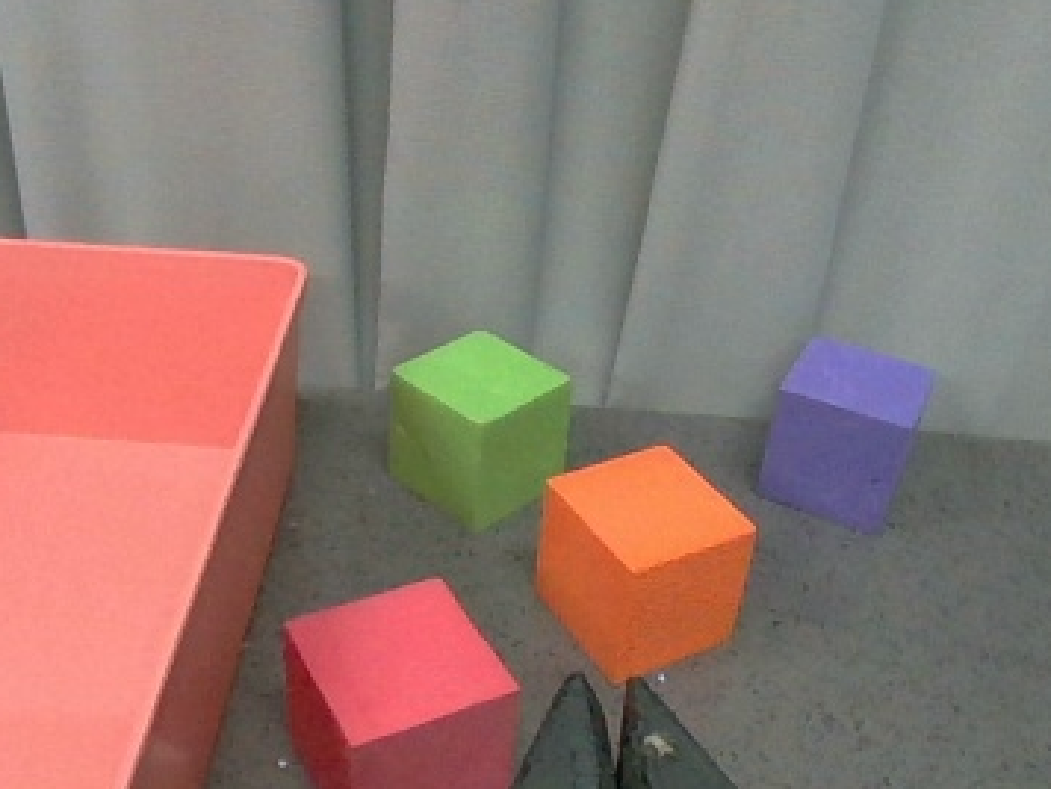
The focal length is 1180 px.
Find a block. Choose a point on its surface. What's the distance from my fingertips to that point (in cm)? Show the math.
Where the fingertips would meet: at (598, 719), depth ≈ 10.2 cm
Block: at (642, 568), depth ≈ 43.4 cm
Ahead = object depth - fingertip depth = 43.4 - 10.2 = 33.2 cm
Right of the fingertips ≈ 5.0 cm
Down from the fingertips ≈ 0.5 cm
Straight-line distance = √(ahead² + right² + down²) = √(33.2² + 5.0² + 0.5²) = 33.6 cm
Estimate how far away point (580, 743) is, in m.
0.088
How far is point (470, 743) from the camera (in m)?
0.387
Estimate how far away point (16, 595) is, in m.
0.493
